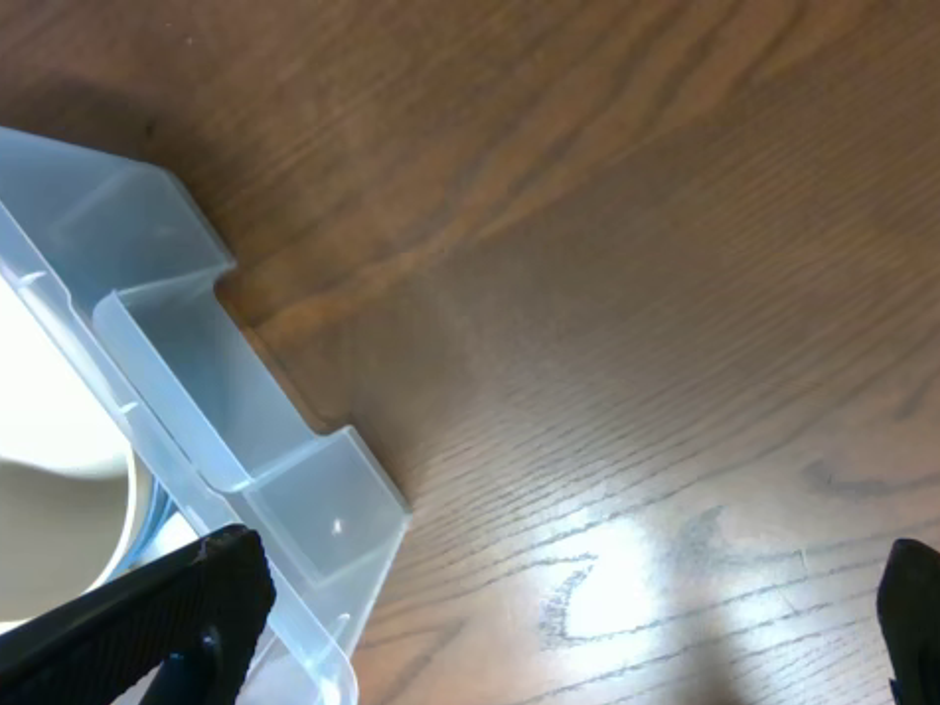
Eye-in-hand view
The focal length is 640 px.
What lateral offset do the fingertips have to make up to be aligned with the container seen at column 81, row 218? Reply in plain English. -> 19.8 cm to the left or so.
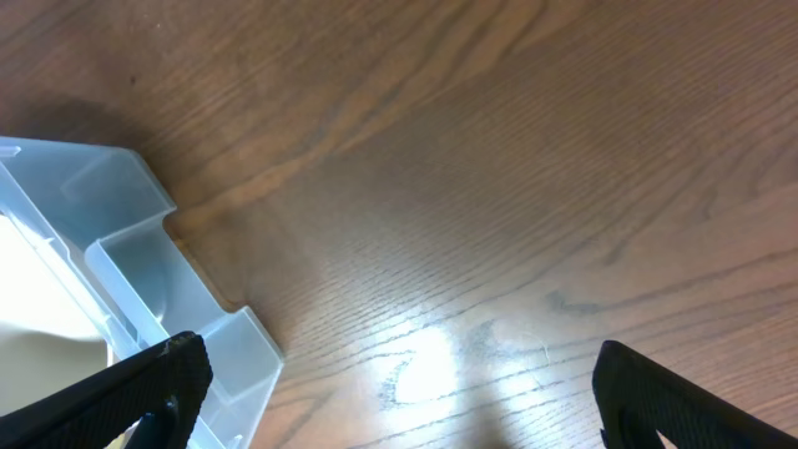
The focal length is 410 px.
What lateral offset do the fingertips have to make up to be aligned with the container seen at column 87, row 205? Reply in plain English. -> 21.1 cm to the left or so.
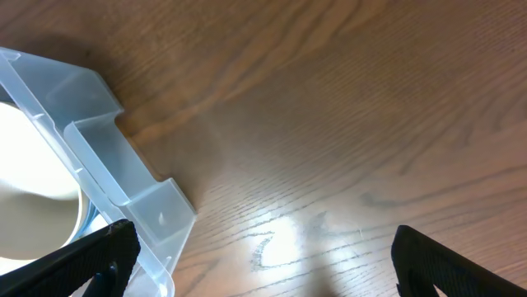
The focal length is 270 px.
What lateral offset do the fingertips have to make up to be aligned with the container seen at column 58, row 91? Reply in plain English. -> 19.9 cm to the left or so.
